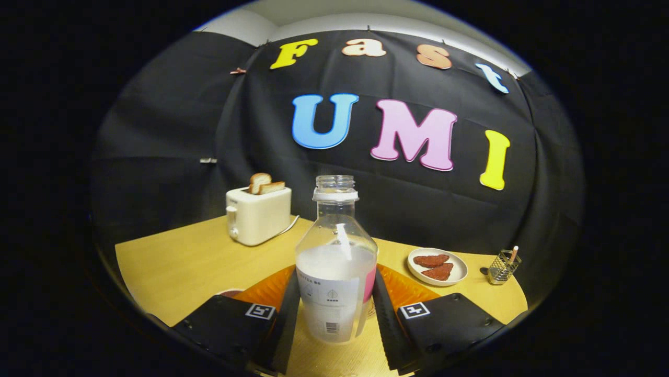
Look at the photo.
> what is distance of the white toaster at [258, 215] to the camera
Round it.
Roughly 44 centimeters from the viewpoint.
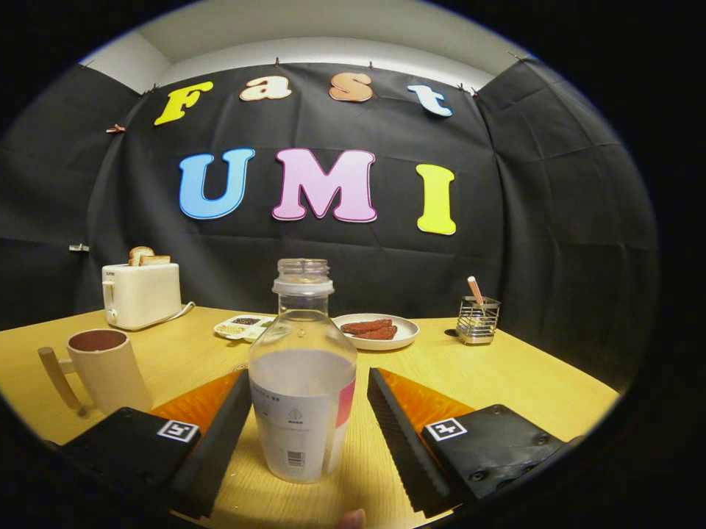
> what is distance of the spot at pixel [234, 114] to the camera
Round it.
Roughly 73 centimeters from the viewpoint.
